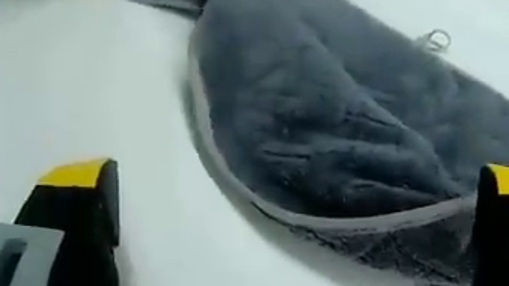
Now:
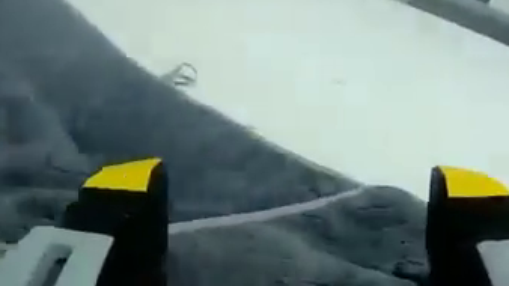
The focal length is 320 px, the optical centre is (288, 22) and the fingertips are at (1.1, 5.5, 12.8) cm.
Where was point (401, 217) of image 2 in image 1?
out of view
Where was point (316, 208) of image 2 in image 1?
out of view
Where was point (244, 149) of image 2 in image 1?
out of view
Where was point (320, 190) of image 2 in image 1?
out of view
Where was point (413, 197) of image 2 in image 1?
out of view
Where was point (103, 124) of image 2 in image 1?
[378, 82]
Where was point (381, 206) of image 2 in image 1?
out of view
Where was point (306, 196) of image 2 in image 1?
out of view
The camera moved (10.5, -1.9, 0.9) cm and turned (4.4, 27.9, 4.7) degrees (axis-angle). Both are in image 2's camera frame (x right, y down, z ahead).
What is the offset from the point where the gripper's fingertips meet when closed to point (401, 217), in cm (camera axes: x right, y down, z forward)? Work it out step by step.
Same point in image 1: out of view, so can't triangulate
Depth by eye ~ 18.3 cm
Right of the camera ~ 7.9 cm
Down from the camera ~ 13.6 cm
From the fingertips = (right, down, depth) - fingertips = (7.9, 13.6, 18.3) - (1.1, 5.5, 12.8) = (6.8, 8.1, 5.5) cm
Between the fingers? no
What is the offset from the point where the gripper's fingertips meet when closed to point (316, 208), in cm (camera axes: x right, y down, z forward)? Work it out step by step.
Same point in image 1: out of view, so can't triangulate
Depth by eye ~ 19.4 cm
Right of the camera ~ 2.0 cm
Down from the camera ~ 12.9 cm
From the fingertips = (right, down, depth) - fingertips = (2.0, 12.9, 19.4) - (1.1, 5.5, 12.8) = (0.9, 7.4, 6.6) cm
Between the fingers? no
